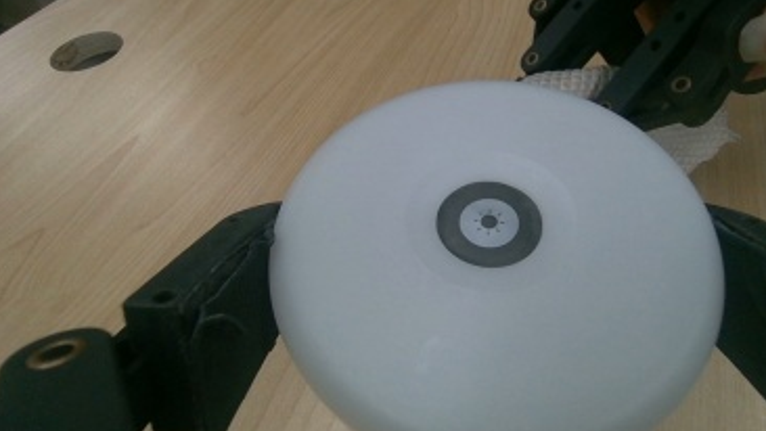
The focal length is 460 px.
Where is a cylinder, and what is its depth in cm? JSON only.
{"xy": [494, 262], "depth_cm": 7.1}
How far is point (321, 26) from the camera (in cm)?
34.1
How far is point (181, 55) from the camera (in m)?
0.326
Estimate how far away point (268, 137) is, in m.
0.272
